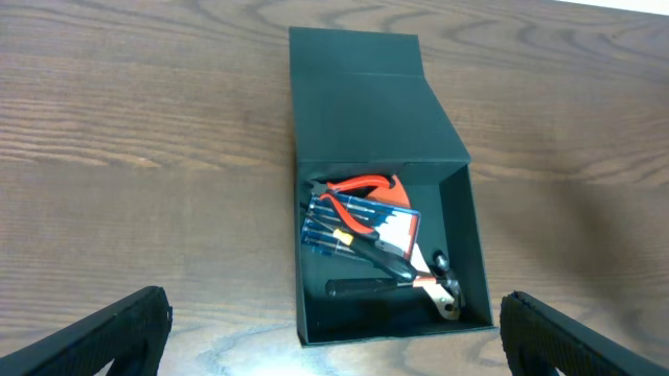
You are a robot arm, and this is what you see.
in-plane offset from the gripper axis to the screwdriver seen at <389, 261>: Right 0.05 m, down 0.15 m.
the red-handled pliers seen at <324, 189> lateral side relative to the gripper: Left.
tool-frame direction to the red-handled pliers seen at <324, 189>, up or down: Down.
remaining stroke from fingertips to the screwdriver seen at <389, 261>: 0.21 m.
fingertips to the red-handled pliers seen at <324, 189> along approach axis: 0.29 m.
